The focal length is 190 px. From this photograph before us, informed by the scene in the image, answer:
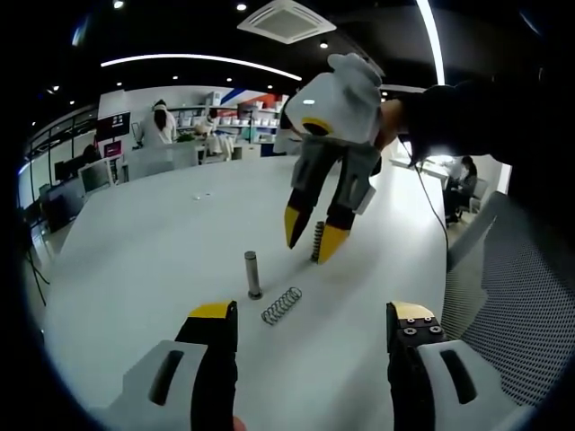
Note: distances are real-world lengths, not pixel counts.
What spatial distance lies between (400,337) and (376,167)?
16.3 cm

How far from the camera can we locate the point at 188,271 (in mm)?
221

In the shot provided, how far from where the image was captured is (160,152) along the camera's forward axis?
32.61 inches

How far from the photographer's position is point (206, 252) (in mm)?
267

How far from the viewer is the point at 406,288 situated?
22.8 centimetres

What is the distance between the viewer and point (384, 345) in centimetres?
15.0

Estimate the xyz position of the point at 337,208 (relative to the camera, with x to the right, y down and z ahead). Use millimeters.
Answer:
(35, -12, 185)

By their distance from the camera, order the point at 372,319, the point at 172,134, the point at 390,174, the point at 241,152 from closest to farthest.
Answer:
the point at 372,319, the point at 390,174, the point at 172,134, the point at 241,152

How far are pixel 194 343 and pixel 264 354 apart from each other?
10.2 centimetres

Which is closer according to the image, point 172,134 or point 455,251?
point 455,251

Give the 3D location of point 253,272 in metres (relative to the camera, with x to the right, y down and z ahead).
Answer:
(-0.049, 0.053, 0.185)

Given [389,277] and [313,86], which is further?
[389,277]

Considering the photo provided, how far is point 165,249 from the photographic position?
0.835ft

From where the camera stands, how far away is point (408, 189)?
0.861 m

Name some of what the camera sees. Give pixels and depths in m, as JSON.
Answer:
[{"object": "pin", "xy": [253, 274], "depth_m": 0.186}]

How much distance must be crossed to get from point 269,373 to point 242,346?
0.125 ft

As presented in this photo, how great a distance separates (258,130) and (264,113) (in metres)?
0.550

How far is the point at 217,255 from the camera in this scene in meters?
0.265
